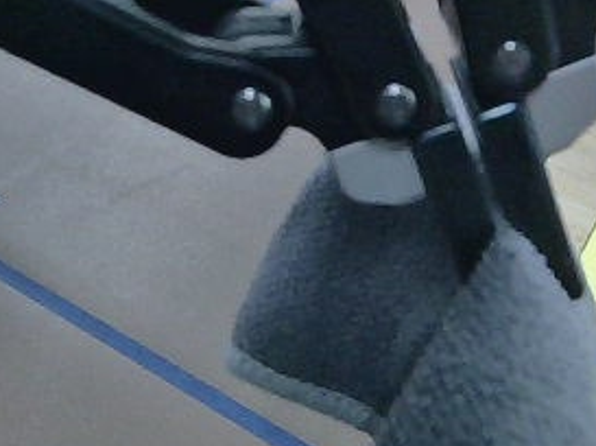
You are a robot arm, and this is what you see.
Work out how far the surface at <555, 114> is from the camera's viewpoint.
~6.1 inches
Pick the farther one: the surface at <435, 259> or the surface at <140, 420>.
the surface at <140, 420>
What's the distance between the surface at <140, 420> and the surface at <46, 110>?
~10.5 inches
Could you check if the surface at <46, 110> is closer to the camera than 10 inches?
no
